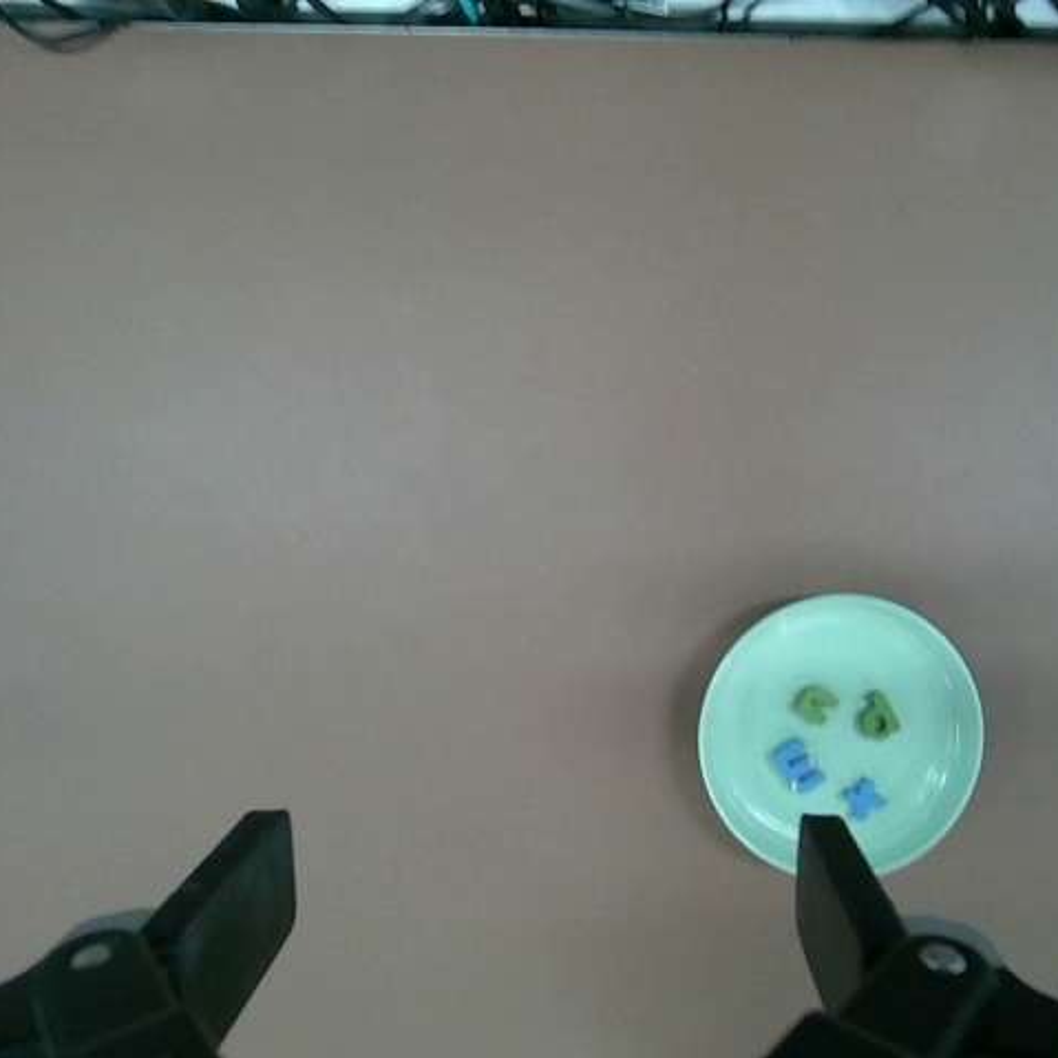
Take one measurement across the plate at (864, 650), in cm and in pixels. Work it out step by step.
Actual size ≈ 19.6 cm
Edge pixels: (701, 730), (981, 737)
Apparent size = √((981 - 701)² + (737 - 730)²) = 280 px
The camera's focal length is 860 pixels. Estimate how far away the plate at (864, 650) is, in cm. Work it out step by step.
Distance from the camera = focal length × actual size / apparent size = 860 × 19.6 / 280 = 60.2 cm
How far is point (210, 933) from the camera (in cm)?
11.9
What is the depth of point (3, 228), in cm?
59.5
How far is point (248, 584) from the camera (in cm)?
60.6
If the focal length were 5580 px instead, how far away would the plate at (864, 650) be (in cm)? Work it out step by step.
Distance from the camera = focal length × actual size / apparent size = 5580 × 19.6 / 280 = 390.6 cm
